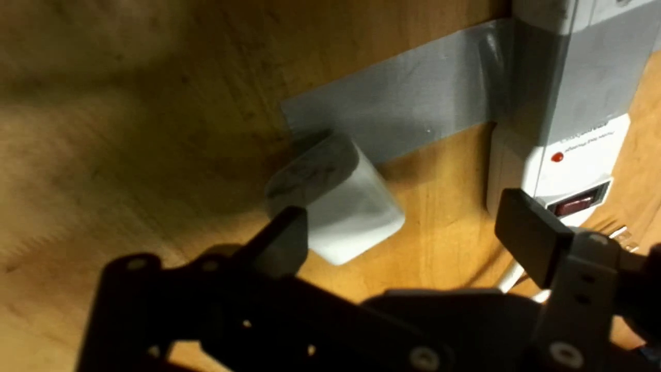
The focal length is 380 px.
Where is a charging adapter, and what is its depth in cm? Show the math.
Position in the image: (357, 216)
Edges: (297, 157), (363, 252)
Apparent size = √((363 - 297)² + (252 - 157)²) = 116 px
Real size ≈ 4.8 cm
Distance = focal length × real size / apparent size = 380 × 4.8 / 116 = 15.7 cm
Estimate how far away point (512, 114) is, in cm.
16.5
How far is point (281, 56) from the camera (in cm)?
13.1
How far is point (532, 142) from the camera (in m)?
0.158
